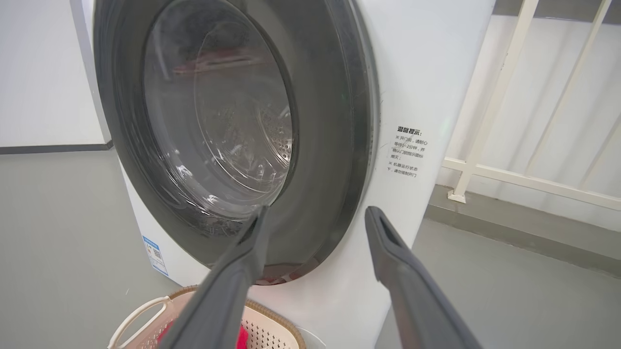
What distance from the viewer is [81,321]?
530 mm

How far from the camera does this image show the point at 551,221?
3.238 feet

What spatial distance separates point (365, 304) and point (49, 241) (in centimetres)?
102.4

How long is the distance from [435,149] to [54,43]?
2.04 m

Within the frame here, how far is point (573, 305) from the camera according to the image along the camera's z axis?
0.68 m

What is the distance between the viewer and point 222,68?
0.34 meters

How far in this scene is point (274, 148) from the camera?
35.0cm

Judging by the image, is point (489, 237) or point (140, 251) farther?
point (489, 237)

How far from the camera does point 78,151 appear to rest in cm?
146.8

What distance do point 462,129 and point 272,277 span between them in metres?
1.09

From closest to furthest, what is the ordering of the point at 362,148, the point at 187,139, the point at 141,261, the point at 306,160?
the point at 362,148
the point at 306,160
the point at 187,139
the point at 141,261

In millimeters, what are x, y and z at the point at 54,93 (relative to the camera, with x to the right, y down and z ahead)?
(-1557, -605, 1381)

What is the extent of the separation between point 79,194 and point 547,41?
6.500 ft

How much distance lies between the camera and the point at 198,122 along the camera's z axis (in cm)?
40.8

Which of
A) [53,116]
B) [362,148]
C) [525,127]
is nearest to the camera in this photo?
[362,148]

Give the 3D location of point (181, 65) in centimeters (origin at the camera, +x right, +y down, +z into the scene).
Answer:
(-19.8, -19.6, 36.2)

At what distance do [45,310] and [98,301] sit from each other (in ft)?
0.37

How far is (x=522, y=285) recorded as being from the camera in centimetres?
75.0

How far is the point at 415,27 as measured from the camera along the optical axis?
195 mm

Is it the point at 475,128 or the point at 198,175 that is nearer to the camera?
the point at 198,175

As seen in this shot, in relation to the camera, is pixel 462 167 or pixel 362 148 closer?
pixel 362 148

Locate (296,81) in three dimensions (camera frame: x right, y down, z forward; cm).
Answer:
(-1.3, -10.6, 22.6)

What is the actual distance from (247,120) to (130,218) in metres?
0.81
